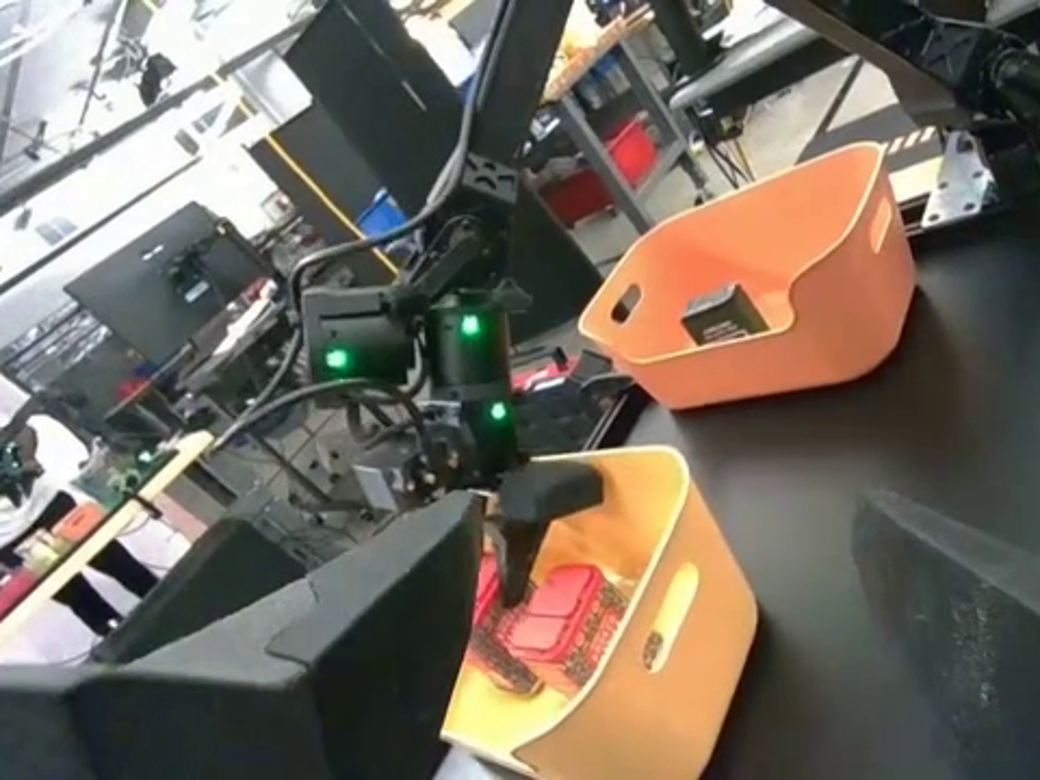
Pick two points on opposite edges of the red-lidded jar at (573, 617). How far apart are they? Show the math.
Actual size ≈ 6.9 cm
Endpoints: (537, 672), (603, 573)
Apparent size = √((603 − 537)² + (672 − 573)²) = 119 px
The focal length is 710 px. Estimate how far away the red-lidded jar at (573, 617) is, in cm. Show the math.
Depth = focal length × actual size / apparent size = 710 × 6.9 / 119 = 41.2 cm
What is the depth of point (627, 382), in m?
0.74
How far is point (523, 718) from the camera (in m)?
0.49
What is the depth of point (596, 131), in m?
3.40
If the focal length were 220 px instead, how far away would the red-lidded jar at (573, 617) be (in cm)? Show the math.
Depth = focal length × actual size / apparent size = 220 × 6.9 / 119 = 12.8 cm
